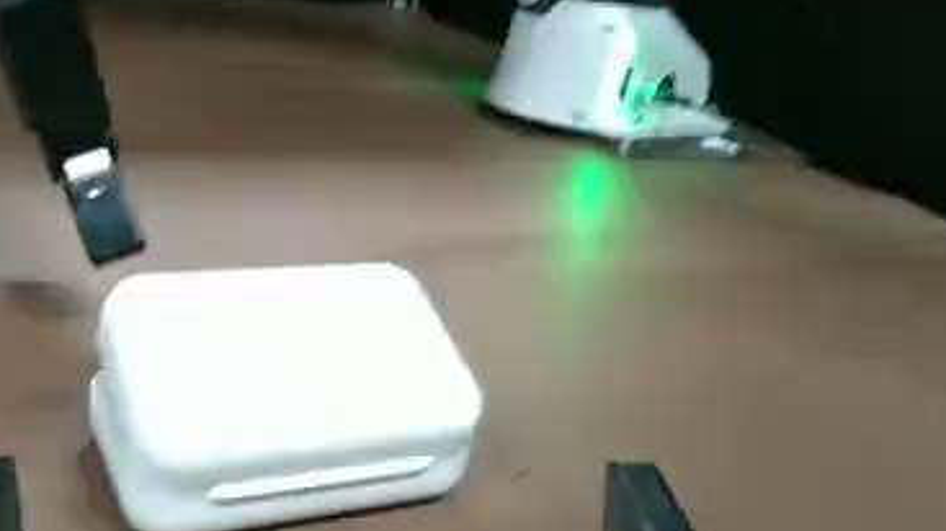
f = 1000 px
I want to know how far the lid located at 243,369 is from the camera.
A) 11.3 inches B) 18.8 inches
A)
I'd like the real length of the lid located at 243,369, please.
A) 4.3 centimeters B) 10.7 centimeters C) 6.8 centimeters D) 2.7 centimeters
B)
